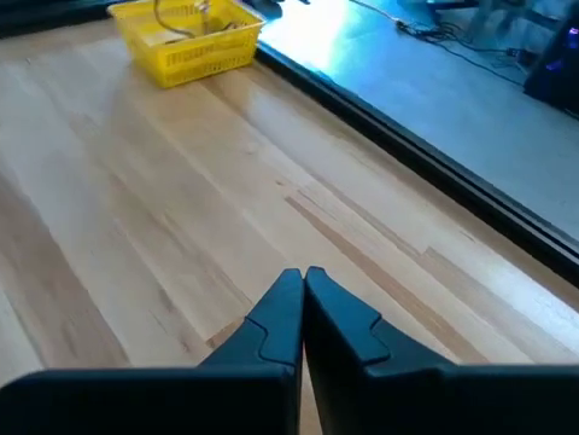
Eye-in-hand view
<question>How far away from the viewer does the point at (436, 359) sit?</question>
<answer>2.4 in.</answer>
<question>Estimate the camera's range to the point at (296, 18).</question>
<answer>108.0 in.</answer>
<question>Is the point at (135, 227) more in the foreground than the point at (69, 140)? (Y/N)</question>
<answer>Y.</answer>
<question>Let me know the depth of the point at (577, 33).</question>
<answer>86.9 in.</answer>
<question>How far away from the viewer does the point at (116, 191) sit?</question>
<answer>13.1 in.</answer>
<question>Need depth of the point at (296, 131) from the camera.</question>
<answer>16.9 in.</answer>
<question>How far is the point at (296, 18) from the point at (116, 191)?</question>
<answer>109.4 in.</answer>
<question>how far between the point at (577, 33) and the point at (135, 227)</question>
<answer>107.8 in.</answer>
